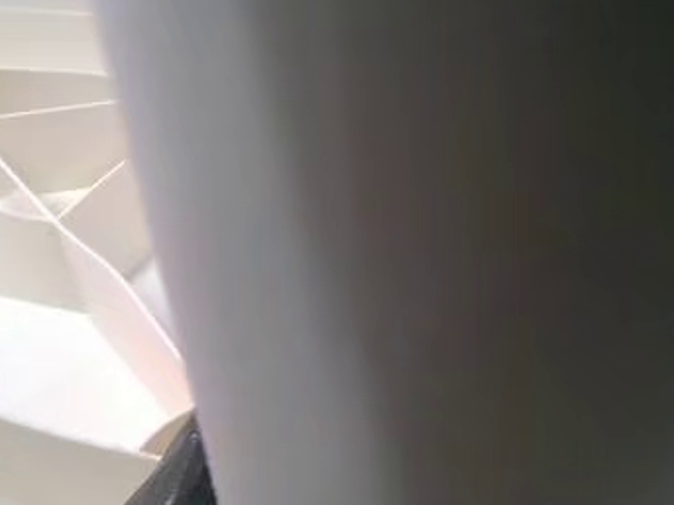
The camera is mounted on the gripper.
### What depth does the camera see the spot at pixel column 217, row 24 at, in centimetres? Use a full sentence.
The depth of the spot at pixel column 217, row 24 is 5.0 cm.

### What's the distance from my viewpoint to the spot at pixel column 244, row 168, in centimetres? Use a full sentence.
From the lens, the spot at pixel column 244, row 168 is about 5.2 cm away.

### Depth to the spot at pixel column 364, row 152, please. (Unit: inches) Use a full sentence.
Relative to the camera, the spot at pixel column 364, row 152 sits at a depth of 1.8 in.

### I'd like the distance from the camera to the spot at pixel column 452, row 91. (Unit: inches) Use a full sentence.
In this image, the depth of the spot at pixel column 452, row 91 is roughly 1.7 in.

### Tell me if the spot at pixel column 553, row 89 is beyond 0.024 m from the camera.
Yep.

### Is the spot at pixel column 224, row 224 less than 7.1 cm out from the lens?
Yep.

